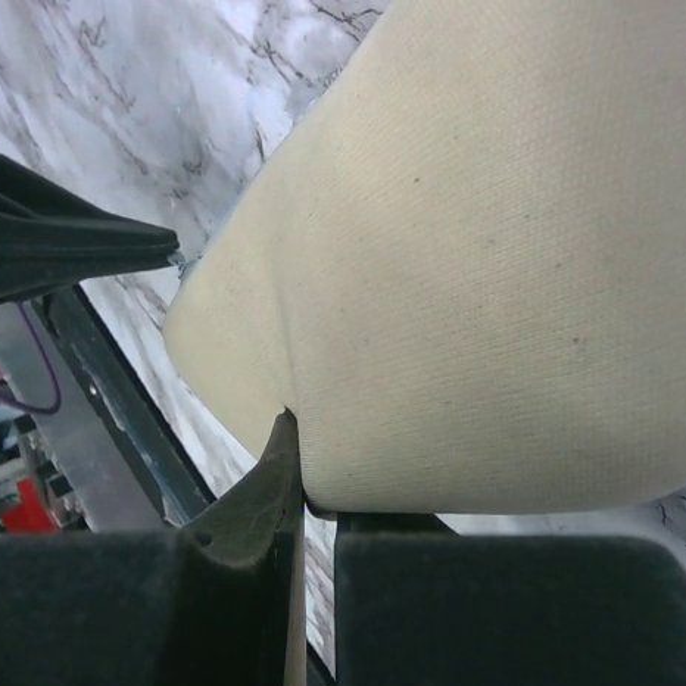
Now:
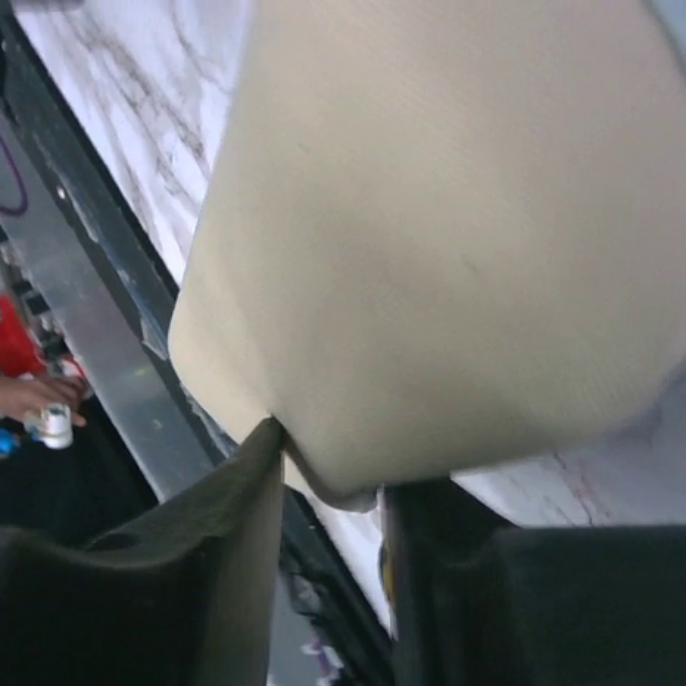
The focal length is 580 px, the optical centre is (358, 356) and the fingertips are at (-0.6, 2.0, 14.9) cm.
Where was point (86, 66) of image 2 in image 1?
[121, 299]
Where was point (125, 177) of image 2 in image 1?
[151, 379]
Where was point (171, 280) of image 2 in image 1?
[190, 462]
